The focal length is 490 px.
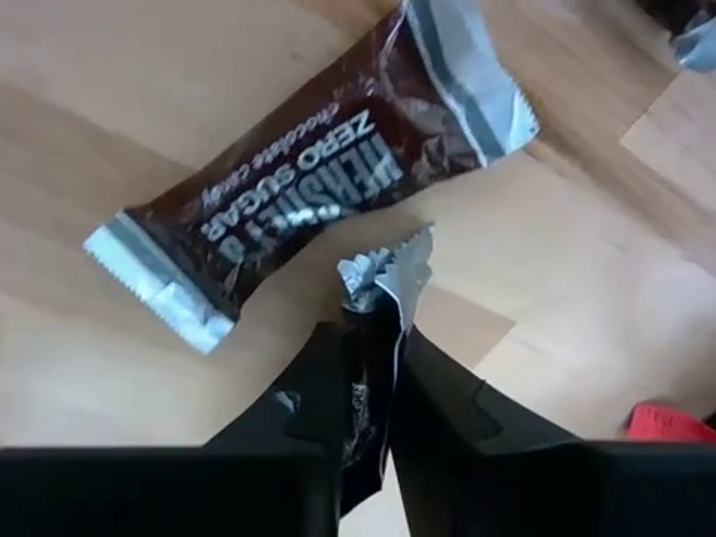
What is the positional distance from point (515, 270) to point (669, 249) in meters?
0.037

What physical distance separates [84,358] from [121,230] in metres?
0.053

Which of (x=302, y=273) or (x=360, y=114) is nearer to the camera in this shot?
(x=360, y=114)

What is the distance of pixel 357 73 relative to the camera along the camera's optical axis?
8.2 cm

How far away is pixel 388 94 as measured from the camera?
0.270 feet

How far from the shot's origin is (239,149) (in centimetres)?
9.0

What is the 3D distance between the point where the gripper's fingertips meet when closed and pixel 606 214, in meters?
0.061

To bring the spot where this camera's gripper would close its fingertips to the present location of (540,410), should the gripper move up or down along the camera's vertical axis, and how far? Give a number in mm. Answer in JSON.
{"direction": "down", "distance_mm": 24}

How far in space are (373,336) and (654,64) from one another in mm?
74

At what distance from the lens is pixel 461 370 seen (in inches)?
3.21

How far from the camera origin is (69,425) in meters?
0.130

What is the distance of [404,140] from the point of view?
86 mm

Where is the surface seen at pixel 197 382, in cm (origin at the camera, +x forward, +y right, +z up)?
(12.6, -4.3, -3.0)

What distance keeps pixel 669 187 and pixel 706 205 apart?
0.038ft

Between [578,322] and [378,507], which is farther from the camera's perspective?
[378,507]

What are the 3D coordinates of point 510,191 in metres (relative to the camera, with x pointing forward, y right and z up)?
(0.106, 0.033, 0.016)

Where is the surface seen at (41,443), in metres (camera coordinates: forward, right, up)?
(0.133, -0.091, -0.051)

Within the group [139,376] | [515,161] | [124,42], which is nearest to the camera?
[124,42]

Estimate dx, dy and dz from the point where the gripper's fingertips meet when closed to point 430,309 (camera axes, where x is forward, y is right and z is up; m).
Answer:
(0.012, 0.015, 0.008)

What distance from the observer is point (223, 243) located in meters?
0.089

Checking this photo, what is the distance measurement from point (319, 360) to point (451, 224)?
1.77 inches

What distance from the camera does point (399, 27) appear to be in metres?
0.080

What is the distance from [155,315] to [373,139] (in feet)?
0.221

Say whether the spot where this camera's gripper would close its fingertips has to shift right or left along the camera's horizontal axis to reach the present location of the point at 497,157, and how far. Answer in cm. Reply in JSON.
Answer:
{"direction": "right", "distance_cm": 2.2}

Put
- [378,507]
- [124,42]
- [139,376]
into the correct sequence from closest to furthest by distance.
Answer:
[124,42] < [139,376] < [378,507]

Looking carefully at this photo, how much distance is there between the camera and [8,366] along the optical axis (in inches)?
4.57
